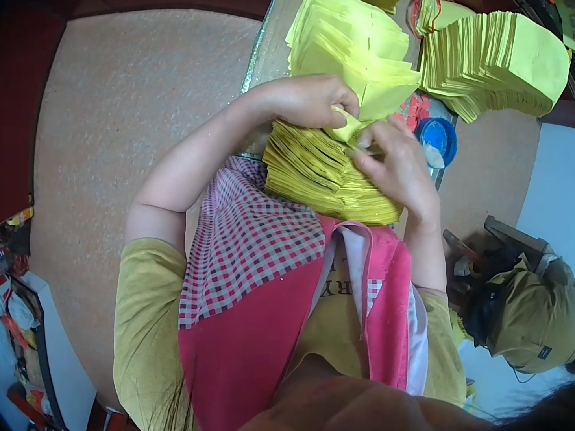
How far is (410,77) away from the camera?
0.922ft

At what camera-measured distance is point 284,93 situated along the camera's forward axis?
224 mm

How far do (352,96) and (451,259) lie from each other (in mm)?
1309

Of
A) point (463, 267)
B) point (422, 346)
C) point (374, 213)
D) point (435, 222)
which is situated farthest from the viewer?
point (463, 267)

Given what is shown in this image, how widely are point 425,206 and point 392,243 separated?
6.3 cm

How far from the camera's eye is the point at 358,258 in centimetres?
24.7

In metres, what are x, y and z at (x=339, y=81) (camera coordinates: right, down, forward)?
(0.055, -0.150, 0.236)

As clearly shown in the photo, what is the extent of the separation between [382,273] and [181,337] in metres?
0.213

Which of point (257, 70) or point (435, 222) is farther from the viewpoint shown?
point (257, 70)

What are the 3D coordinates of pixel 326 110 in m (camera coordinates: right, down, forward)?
(0.041, -0.115, 0.244)

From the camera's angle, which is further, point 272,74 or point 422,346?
point 272,74

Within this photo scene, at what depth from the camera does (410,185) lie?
0.832 feet

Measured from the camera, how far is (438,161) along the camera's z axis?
1.409ft

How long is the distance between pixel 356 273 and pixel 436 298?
0.558ft

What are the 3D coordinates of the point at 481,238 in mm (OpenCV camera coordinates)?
(1259, 160, 1198)

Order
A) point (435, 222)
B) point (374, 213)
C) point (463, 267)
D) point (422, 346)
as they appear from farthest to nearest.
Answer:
point (463, 267), point (374, 213), point (435, 222), point (422, 346)

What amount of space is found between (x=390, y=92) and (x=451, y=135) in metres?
0.263

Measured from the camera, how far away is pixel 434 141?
45.3 centimetres

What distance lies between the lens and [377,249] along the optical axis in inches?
10.55

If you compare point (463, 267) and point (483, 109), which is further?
point (463, 267)

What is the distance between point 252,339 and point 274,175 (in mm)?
200

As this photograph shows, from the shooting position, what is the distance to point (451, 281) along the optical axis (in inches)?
45.77

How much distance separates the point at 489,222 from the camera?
1115mm
